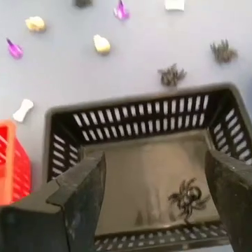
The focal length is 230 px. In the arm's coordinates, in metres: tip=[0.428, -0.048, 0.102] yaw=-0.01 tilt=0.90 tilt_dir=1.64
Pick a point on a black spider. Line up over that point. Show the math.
Black spider: at (188, 197)
Going straight down, the gripper lands at: (156, 206)
Gap right in the picture ≈ 0.027 m
Gap up in the picture ≈ 0.006 m
Picture right, in the arm's axes = (cos(yaw), sin(yaw)) = (cos(-0.01), sin(-0.01)) = (1.000, -0.010)
Picture up, in the arm's axes = (-sin(yaw), cos(yaw)) = (0.010, 1.000)
Move = gap right × picture right + gap up × picture up = 0.027 × (1.000, -0.010) + 0.006 × (0.010, 1.000) = (0.027, 0.006) m
New position = tip + move = (0.428, -0.048) + (0.027, 0.006) = (0.455, -0.042) m
Length of the move = √(0.027² + 0.006²) = 0.028 m
Lined up already (within 0.02 m)? 0.028 ≥ 0.02, so no
